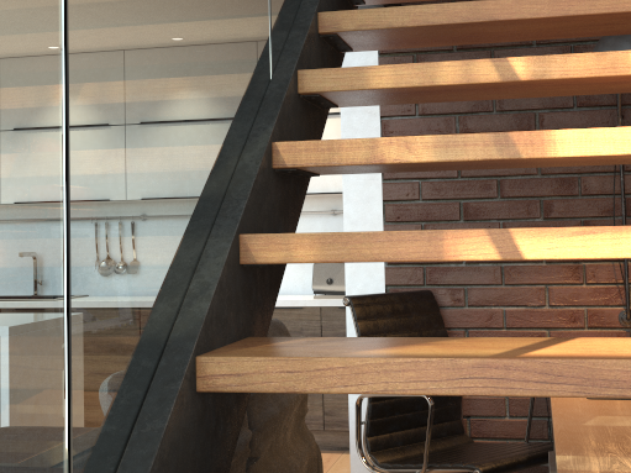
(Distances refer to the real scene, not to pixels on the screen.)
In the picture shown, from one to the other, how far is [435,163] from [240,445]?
71cm

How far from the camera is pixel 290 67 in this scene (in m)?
2.31

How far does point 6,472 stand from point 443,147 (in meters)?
1.13

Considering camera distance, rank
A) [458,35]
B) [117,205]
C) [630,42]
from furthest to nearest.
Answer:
[630,42], [458,35], [117,205]

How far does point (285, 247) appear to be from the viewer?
1.81m

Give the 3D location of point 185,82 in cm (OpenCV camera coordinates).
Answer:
(-20, -24, 170)

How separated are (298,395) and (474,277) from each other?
1.60 m

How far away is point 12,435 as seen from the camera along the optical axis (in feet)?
3.66

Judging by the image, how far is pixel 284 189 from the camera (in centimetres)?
218

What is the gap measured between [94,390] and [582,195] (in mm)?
3179

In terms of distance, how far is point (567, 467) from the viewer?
7.27ft

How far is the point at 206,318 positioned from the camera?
1639 millimetres

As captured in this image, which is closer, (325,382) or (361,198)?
(325,382)

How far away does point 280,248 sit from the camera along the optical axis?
1.81 metres

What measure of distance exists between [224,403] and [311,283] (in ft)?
16.9

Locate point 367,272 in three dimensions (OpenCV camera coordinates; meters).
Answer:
(0.20, 0.14, 4.36)

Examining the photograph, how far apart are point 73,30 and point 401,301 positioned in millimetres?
2962

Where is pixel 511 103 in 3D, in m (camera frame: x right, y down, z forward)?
(0.76, -0.52, 4.25)

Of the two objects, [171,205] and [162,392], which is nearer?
[162,392]

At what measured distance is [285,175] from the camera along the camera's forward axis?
219cm

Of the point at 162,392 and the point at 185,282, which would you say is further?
the point at 185,282

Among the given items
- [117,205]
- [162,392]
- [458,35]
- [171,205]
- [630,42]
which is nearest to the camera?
[117,205]

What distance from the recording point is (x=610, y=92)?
2.46 metres
